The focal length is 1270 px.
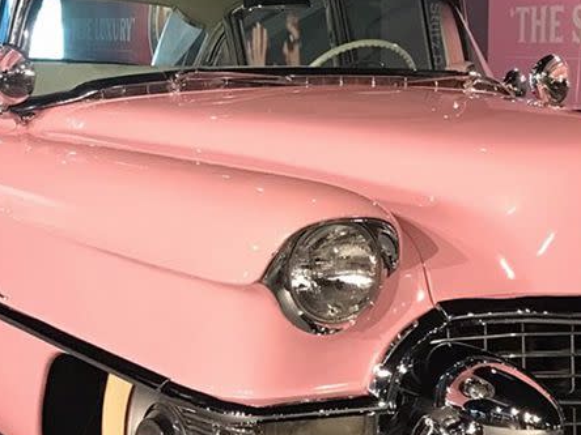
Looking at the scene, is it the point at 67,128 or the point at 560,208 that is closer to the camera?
the point at 560,208

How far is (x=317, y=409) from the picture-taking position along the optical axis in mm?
2076

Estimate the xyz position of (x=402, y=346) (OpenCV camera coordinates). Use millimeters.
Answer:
(188, 217, 2125)

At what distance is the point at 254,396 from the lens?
207 centimetres

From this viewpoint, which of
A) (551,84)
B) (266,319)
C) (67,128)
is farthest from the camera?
(551,84)

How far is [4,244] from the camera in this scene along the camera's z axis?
2827 mm

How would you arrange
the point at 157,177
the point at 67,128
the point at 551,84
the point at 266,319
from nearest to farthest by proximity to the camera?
the point at 266,319 < the point at 157,177 < the point at 67,128 < the point at 551,84

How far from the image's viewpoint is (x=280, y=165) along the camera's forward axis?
2.60 m

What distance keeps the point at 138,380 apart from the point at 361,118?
2.62 ft

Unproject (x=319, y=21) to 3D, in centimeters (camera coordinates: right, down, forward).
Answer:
(8, -53, 349)

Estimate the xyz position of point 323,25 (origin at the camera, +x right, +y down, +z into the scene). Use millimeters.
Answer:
(92, -524, 3483)

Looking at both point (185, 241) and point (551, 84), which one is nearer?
point (185, 241)

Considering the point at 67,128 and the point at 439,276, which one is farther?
the point at 67,128

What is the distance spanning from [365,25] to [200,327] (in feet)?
5.30

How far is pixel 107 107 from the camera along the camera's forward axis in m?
3.01

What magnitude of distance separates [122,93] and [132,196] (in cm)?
73

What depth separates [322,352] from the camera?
2094 mm

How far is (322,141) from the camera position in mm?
2611

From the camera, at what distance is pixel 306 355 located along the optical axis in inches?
82.0

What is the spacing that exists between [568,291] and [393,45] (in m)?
1.51

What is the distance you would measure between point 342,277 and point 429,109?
3.01 feet

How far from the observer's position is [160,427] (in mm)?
2303

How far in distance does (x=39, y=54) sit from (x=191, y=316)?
1.28 meters
